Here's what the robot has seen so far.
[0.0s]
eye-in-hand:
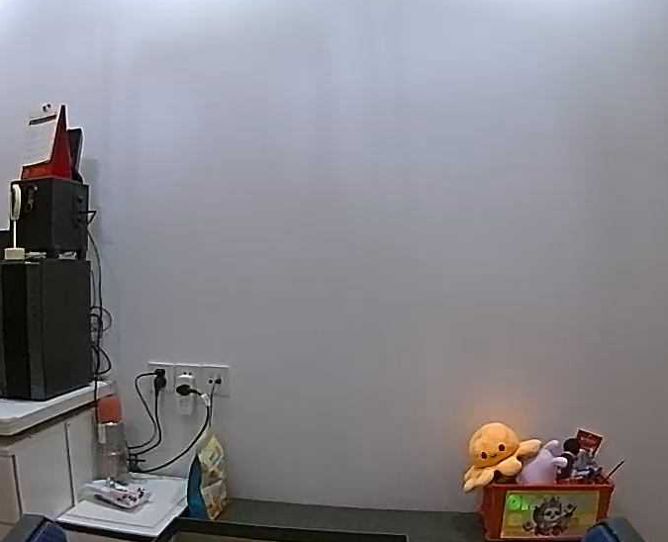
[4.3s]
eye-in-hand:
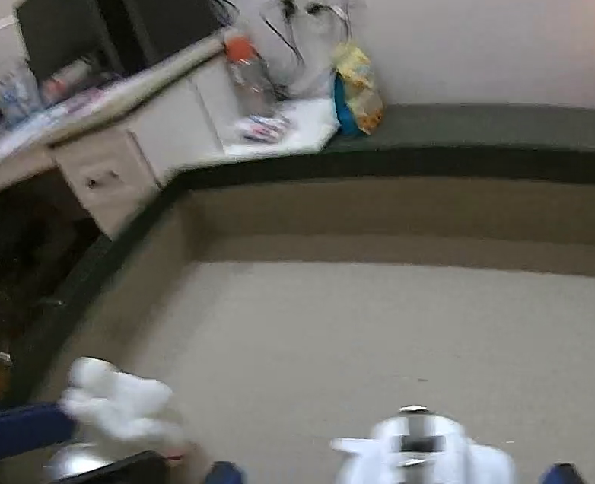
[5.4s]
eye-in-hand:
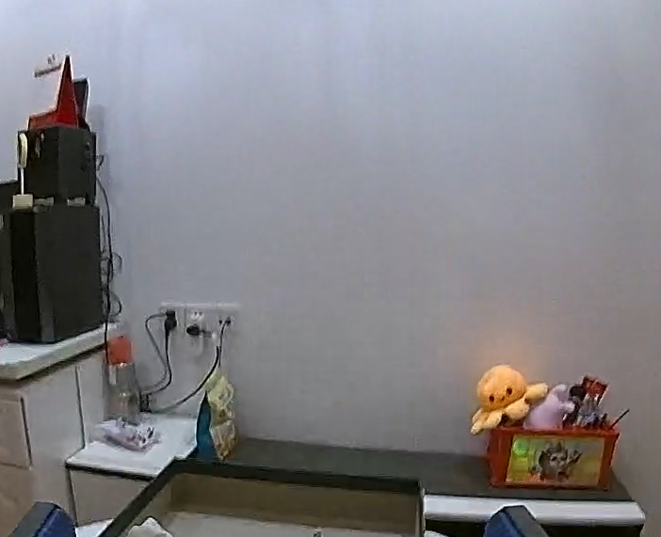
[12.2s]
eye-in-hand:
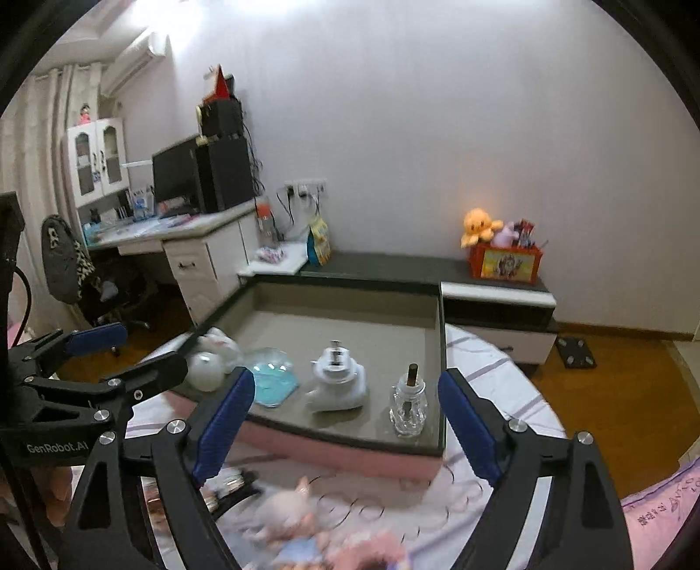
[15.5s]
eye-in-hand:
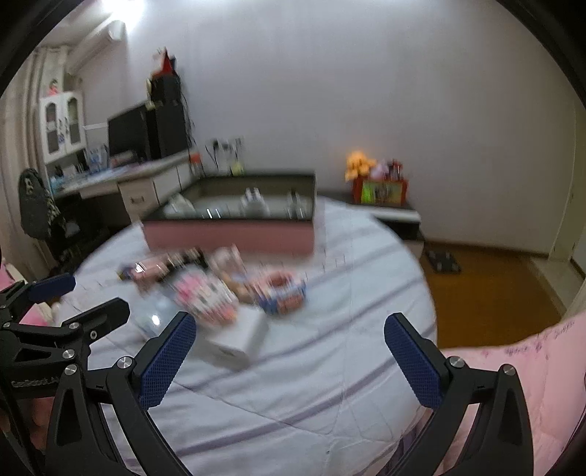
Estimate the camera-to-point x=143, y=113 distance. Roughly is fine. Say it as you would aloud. ninety-six centimetres
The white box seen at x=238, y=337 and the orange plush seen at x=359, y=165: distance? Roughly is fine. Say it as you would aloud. one hundred twenty-three centimetres
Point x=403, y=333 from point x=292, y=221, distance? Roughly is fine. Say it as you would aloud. twenty-one centimetres
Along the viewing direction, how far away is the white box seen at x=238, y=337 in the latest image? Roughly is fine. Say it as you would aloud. seventeen centimetres
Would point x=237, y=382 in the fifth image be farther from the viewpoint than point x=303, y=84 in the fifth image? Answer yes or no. no
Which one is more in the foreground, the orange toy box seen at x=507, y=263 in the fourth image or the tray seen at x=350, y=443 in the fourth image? the tray
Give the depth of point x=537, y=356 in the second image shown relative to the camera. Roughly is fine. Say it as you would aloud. sixteen centimetres
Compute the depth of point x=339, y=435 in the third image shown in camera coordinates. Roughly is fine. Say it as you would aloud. one hundred fifty-eight centimetres
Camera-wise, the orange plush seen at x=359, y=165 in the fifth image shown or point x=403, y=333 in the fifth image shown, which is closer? point x=403, y=333 in the fifth image shown
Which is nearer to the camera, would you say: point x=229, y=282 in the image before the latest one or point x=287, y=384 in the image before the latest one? point x=287, y=384 in the image before the latest one
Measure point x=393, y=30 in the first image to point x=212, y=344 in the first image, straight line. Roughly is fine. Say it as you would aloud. one hundred two centimetres
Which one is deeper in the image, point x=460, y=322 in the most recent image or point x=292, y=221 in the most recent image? point x=460, y=322 in the most recent image
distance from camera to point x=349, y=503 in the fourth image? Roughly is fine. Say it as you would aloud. sixteen centimetres
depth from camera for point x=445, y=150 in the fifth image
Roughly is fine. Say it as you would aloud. one hundred fourteen centimetres
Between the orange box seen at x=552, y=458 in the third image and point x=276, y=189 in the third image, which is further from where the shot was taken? point x=276, y=189 in the third image
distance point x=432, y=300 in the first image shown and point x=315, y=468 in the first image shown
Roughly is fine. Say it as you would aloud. fifty-six centimetres
